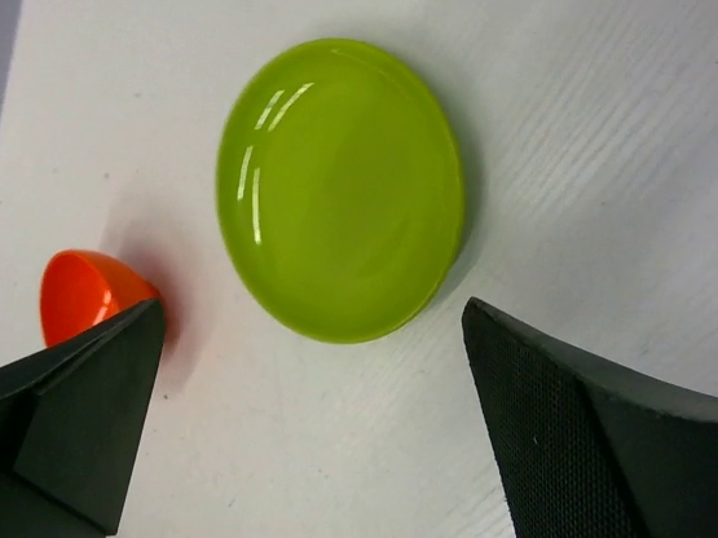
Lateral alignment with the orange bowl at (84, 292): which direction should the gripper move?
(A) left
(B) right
A
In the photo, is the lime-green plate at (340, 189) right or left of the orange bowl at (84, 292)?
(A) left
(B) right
B
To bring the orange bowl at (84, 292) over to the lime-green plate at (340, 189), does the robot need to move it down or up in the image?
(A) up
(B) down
A
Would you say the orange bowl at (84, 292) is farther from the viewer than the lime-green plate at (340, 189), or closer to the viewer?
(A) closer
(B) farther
B
